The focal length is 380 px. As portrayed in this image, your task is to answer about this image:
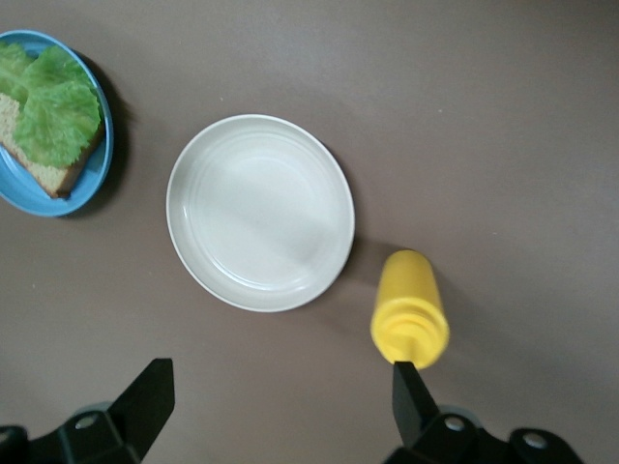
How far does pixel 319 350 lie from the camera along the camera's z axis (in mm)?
415

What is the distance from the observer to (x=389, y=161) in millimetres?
356

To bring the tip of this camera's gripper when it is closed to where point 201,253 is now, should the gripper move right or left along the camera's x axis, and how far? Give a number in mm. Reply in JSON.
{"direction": "left", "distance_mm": 110}

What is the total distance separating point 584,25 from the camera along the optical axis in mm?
299

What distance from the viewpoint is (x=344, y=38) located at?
1.126 ft

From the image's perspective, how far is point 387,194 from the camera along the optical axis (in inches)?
14.30

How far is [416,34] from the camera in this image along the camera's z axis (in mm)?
329

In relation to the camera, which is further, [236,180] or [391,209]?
[236,180]

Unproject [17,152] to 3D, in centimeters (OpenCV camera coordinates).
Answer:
(-34.1, -9.4, 42.9)

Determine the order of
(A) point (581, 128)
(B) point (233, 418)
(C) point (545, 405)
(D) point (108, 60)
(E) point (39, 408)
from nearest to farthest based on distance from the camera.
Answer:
(A) point (581, 128), (C) point (545, 405), (D) point (108, 60), (B) point (233, 418), (E) point (39, 408)

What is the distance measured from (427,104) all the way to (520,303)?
20.5 centimetres

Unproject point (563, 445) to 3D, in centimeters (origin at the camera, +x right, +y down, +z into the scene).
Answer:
(6.4, 5.4, 9.4)

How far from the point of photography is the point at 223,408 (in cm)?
46.3

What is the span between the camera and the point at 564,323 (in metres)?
0.346

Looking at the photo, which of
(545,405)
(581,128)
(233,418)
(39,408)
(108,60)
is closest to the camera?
(581,128)

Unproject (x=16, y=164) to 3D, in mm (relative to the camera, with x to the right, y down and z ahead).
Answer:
(-361, -84, 453)

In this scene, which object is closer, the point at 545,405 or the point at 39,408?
the point at 545,405

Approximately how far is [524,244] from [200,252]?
325 millimetres

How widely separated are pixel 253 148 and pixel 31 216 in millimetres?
323

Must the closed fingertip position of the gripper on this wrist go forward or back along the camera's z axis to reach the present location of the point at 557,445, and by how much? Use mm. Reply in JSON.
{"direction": "back", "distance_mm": 71}

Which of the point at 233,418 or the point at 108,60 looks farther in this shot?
the point at 233,418

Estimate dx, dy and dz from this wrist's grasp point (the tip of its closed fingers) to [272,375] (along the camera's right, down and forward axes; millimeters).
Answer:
(-36, 107, 273)

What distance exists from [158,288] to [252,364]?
0.480ft

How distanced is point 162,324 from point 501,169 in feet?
1.352

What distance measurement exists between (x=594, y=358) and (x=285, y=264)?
30.7cm

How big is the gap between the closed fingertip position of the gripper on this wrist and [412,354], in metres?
0.098

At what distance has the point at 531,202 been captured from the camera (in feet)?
1.095
